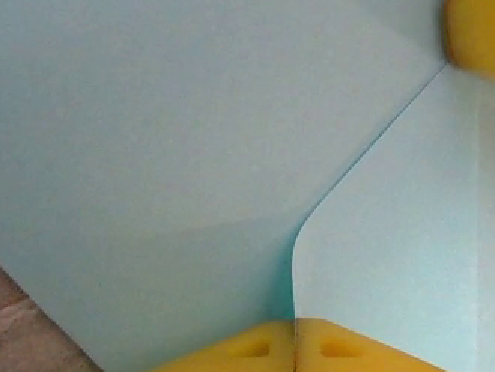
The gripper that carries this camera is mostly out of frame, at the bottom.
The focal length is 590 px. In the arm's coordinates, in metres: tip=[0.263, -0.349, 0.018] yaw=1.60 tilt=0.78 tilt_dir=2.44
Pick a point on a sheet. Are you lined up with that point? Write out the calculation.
Sheet: at (127, 42)
Where the gripper would land if lowered straight down: (280, 351)
Offset right in the image ≈ -0.027 m
Offset up in the image ≈ 0.047 m
Image right, in the arm's axes = (cos(yaw), sin(yaw)) = (cos(1.60), sin(1.60)) = (-0.029, 1.000)
Image up, in the arm's axes = (-sin(yaw), cos(yaw)) = (-1.000, -0.029)
Move = offset right × image right + offset up × image up = -0.027 × (-0.029, 1.000) + 0.047 × (-1.000, -0.029) = (-0.046, -0.028) m
New position = tip + move = (0.263, -0.349) + (-0.046, -0.028) = (0.217, -0.377) m
Length of the move = √((-0.046)² + (-0.028)²) = 0.054 m
Lined up (within 0.02 m)? 0.054 ≥ 0.02, so no
